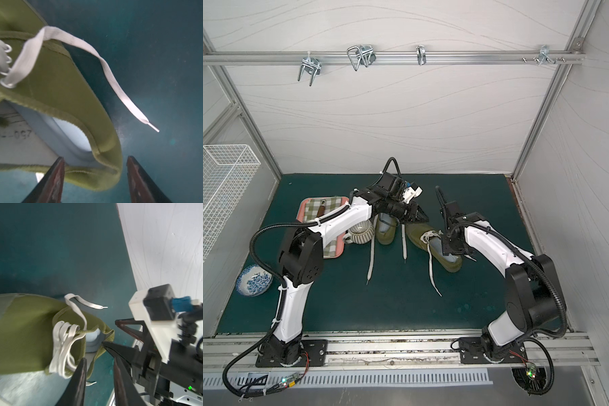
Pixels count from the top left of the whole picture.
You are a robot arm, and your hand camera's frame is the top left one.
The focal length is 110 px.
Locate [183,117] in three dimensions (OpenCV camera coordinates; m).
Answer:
(0.129, 0.023, 0.192)

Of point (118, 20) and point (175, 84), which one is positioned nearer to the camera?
point (118, 20)

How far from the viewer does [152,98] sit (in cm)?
17.9

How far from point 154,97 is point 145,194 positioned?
0.14 metres

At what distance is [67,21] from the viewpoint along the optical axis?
14.2 centimetres

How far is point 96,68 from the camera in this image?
159mm

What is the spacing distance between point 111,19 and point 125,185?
0.24 m

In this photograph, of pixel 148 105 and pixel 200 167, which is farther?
pixel 200 167

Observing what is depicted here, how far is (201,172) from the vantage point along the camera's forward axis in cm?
21.7

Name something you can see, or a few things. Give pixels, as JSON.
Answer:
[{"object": "pale blue insole", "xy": [72, 134]}, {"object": "olive shoe", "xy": [59, 84]}]

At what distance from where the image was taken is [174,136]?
0.643 feet

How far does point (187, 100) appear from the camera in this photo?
0.19 meters

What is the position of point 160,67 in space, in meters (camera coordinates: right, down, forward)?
(0.084, -0.045, 0.172)

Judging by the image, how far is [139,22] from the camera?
6.12 inches

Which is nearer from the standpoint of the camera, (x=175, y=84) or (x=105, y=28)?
(x=105, y=28)

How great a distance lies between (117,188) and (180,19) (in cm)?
25.9

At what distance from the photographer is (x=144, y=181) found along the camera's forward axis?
0.07 m

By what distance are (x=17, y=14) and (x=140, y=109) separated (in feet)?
0.58
